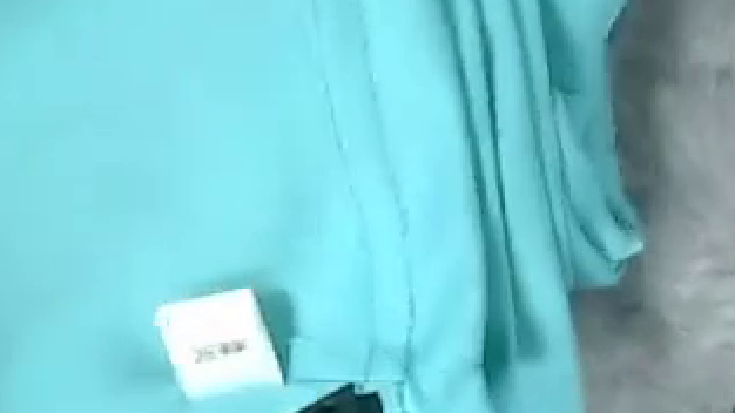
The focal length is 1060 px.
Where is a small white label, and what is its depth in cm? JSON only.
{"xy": [219, 348], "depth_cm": 17.7}
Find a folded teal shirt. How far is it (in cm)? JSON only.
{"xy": [71, 76], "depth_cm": 16.9}
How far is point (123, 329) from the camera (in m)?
0.179
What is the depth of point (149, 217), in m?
0.174
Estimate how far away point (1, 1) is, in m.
0.167
